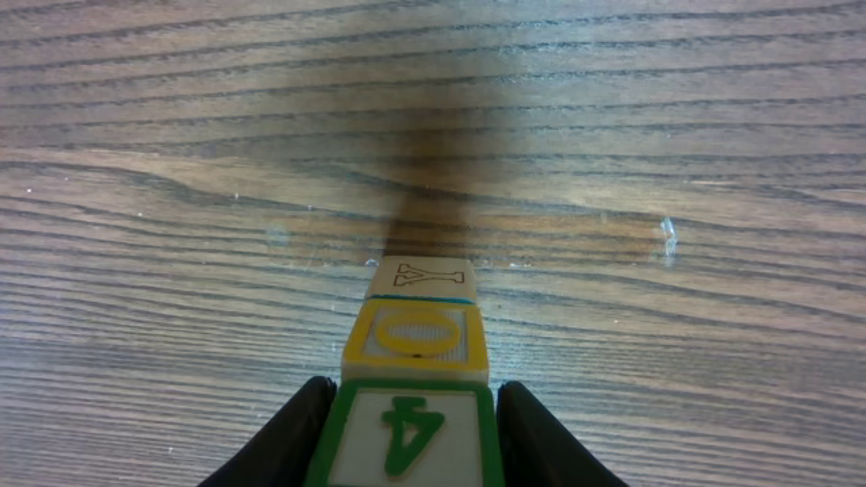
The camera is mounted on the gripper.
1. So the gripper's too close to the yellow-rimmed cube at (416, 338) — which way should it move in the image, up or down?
down
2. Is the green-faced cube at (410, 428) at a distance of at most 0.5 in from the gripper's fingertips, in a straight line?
no
